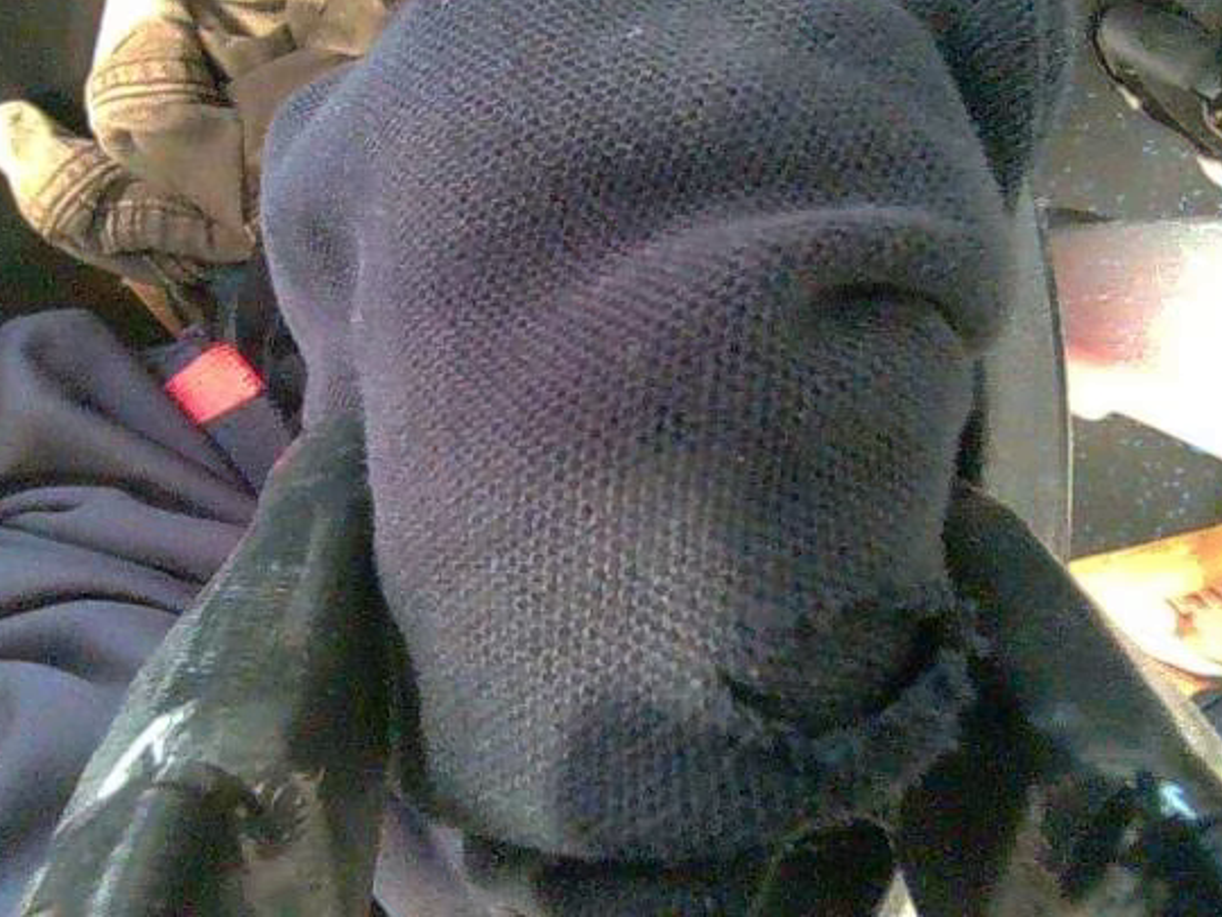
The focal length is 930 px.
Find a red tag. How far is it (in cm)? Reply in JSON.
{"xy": [218, 383], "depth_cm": 21.7}
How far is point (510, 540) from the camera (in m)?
0.062
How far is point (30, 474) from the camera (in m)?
0.219
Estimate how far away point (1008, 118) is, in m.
0.073
